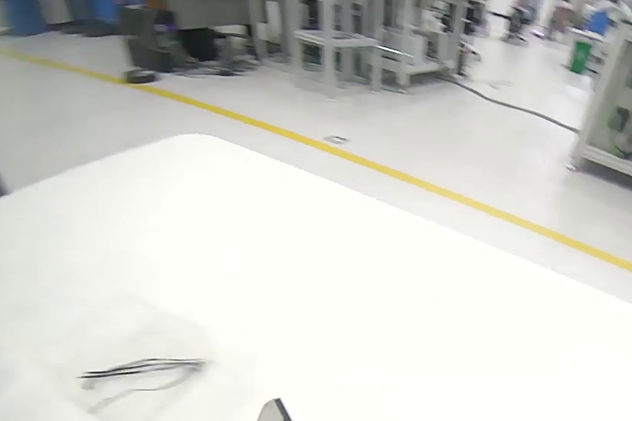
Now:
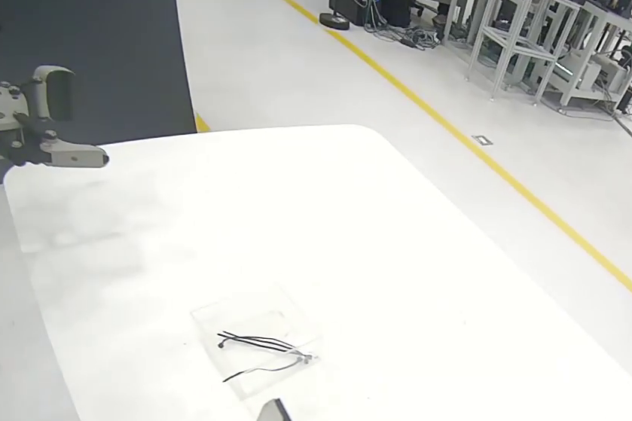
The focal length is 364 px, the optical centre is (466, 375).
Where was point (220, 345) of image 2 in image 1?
[83, 383]
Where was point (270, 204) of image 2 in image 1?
[109, 231]
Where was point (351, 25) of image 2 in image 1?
[159, 75]
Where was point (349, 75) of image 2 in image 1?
[180, 121]
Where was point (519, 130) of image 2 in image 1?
[371, 120]
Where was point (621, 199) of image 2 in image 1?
[491, 152]
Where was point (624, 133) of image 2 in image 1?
[470, 93]
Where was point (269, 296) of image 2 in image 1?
[134, 317]
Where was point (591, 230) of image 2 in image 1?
[475, 188]
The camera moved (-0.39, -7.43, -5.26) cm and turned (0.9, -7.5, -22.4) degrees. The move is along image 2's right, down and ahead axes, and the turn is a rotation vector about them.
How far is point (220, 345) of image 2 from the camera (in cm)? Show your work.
In image 1: (83, 383)
Lens distortion: too large to triangulate
Depth by eye ≈ 38.3 cm
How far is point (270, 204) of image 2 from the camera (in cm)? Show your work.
In image 1: (109, 231)
Lens distortion: too large to triangulate
Depth by eye ≈ 53.9 cm
